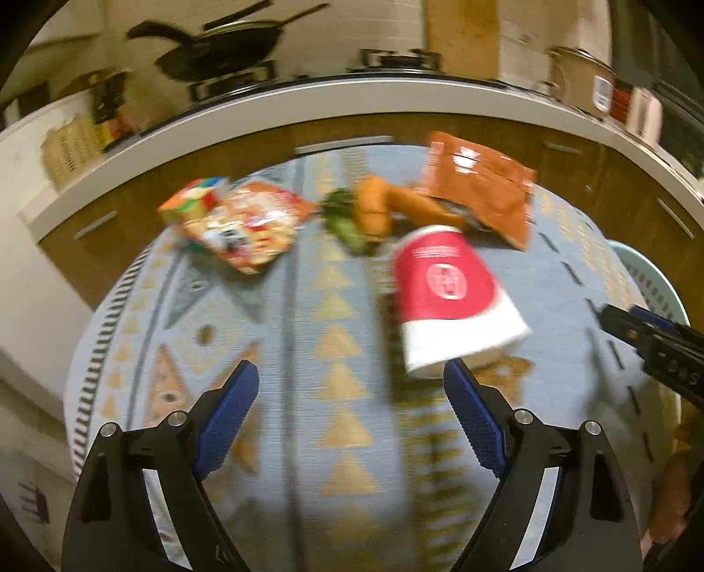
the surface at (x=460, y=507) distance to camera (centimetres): 9.4
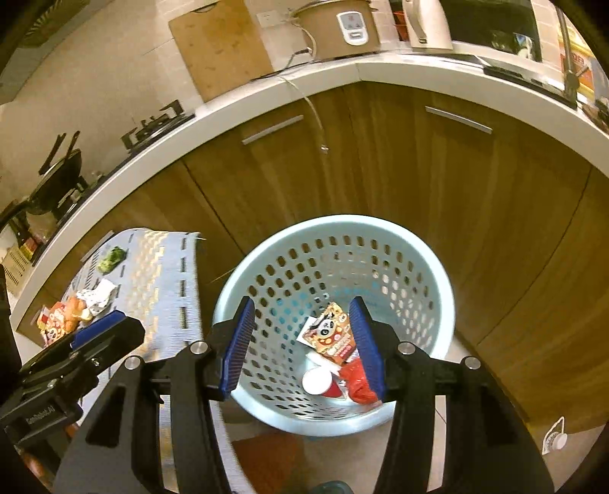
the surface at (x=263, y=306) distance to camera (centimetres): 34.1
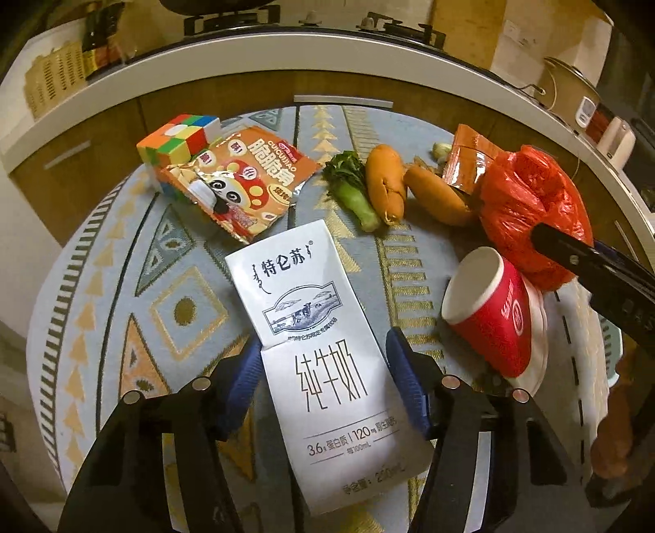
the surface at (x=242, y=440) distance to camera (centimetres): 10.2
